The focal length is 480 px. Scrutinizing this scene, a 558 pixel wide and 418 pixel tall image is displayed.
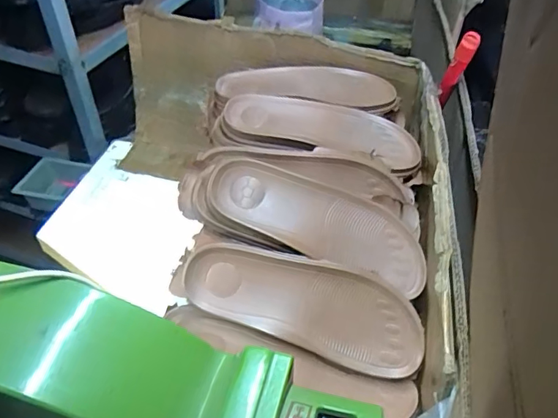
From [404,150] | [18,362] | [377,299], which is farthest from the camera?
[404,150]

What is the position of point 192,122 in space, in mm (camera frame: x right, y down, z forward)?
(-163, -165, 953)

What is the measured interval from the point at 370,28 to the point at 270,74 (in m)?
0.822

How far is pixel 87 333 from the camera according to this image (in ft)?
0.807

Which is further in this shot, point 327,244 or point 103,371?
point 327,244

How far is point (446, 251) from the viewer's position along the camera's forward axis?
437 millimetres

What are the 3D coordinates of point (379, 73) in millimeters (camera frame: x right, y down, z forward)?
(158, -211, 751)

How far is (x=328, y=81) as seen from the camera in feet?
2.419

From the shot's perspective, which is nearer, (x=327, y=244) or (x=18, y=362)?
(x=18, y=362)

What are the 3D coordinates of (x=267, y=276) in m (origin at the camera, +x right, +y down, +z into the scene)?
(-0.012, 0.071, 0.512)

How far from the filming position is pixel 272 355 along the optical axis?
261 millimetres

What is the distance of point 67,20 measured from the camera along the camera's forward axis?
0.972 meters

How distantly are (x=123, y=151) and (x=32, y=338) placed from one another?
2.587ft

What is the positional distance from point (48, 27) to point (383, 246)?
808 mm

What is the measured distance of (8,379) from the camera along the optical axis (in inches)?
8.70

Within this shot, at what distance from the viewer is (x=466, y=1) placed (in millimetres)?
897

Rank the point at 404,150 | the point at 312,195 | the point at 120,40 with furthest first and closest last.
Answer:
the point at 120,40 → the point at 404,150 → the point at 312,195

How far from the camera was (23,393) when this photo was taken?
219 millimetres

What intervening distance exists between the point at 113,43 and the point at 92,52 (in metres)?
0.055

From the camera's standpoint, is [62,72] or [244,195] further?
[62,72]

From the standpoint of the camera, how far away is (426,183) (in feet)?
2.089

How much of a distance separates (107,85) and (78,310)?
1134 millimetres

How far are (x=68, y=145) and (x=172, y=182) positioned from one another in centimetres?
43.2
